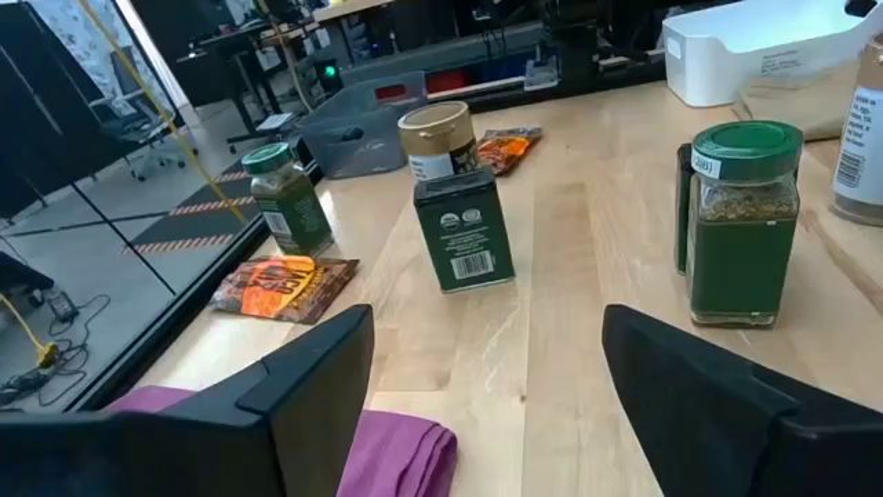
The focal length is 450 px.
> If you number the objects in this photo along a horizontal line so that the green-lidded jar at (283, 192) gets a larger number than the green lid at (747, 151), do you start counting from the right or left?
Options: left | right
right
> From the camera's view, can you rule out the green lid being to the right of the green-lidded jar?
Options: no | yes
no
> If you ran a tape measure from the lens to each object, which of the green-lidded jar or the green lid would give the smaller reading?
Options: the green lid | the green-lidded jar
the green lid
